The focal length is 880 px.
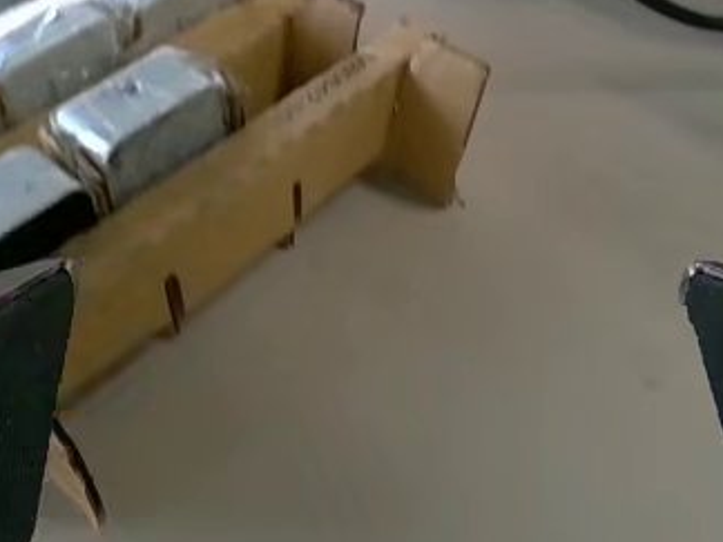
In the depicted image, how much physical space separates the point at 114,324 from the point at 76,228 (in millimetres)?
25

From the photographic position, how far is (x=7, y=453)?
0.254 ft

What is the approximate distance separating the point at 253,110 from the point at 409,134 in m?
0.049

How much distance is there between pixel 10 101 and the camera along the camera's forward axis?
8.90 inches

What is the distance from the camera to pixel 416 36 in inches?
10.17

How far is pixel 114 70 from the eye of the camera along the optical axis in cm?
24.3

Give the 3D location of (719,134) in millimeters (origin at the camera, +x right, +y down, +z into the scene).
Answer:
(116, -45, 292)

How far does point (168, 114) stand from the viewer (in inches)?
8.60

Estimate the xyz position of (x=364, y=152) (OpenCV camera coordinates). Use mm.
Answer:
(1, -35, 261)

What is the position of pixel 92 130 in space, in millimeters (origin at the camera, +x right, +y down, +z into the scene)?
(-66, -35, 212)

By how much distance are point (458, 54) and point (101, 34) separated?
0.329 feet

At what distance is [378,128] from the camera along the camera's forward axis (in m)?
0.260

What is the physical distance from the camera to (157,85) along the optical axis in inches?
8.79

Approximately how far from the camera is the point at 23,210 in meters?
0.195

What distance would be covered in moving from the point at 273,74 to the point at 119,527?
14.7 cm

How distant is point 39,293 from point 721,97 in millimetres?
275

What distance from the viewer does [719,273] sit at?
0.309 ft

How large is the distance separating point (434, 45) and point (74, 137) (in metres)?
0.106
